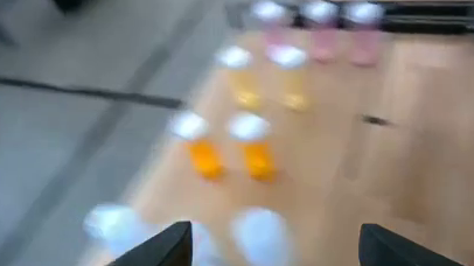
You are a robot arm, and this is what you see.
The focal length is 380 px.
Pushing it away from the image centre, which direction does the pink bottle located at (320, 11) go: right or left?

right

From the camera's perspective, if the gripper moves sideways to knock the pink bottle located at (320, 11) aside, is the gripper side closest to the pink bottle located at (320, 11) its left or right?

right

